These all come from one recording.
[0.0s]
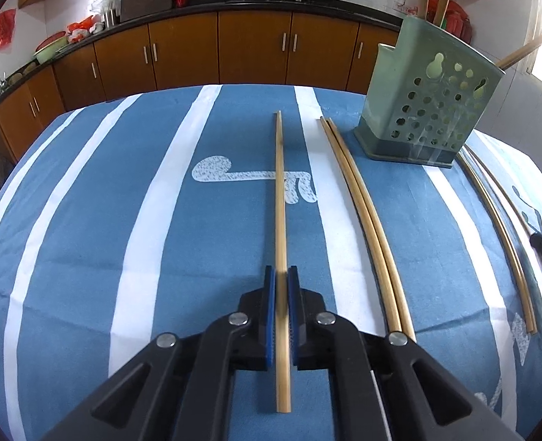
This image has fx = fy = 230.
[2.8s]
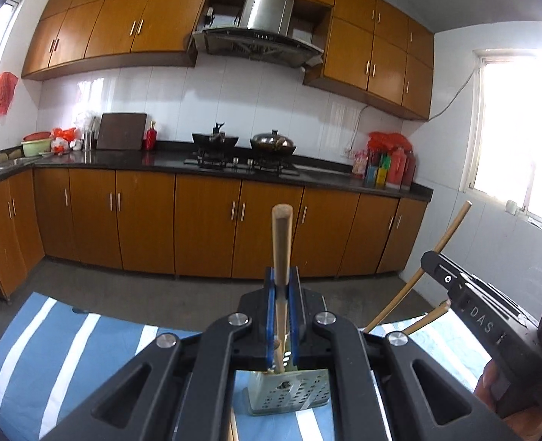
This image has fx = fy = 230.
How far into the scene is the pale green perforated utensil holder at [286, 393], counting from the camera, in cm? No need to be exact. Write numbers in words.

twenty-four centimetres

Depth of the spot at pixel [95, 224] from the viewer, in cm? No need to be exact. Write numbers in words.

one hundred nineteen centimetres

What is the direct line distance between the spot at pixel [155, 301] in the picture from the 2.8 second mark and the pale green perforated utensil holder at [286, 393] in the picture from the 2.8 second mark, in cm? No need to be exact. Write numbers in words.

one hundred twenty-six centimetres

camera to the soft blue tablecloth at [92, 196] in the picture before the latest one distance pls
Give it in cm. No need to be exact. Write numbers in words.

sixteen centimetres

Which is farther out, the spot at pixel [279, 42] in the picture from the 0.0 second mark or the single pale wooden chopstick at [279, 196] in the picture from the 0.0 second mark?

the spot at pixel [279, 42] in the picture from the 0.0 second mark

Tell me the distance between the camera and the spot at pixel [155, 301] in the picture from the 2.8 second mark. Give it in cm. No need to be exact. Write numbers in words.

one hundred twenty-four centimetres

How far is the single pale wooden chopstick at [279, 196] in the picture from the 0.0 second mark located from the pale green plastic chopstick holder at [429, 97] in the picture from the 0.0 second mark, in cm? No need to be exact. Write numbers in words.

sixteen centimetres

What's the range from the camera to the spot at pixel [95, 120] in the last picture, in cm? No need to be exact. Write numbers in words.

one hundred thirty-eight centimetres

